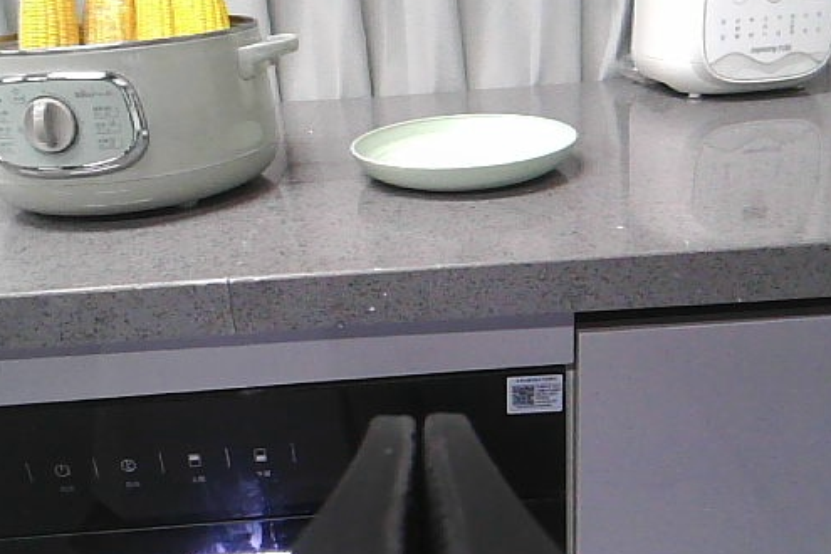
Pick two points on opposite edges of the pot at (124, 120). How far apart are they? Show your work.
Real span ≈ 12.3 cm
Edge pixels: (118, 44), (132, 210)
Span in pixels = √((132 - 118)² + (210 - 44)²) = 167 px
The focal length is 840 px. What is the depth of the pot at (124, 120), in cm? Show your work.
Depth = focal length × real span / span in pixels = 840 × 12.3 / 167 = 61.9 cm
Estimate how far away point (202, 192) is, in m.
0.670
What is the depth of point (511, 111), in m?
0.986
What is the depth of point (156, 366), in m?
0.574
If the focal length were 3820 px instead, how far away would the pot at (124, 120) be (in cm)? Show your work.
Depth = focal length × real span / span in pixels = 3820 × 12.3 / 167 = 281.4 cm
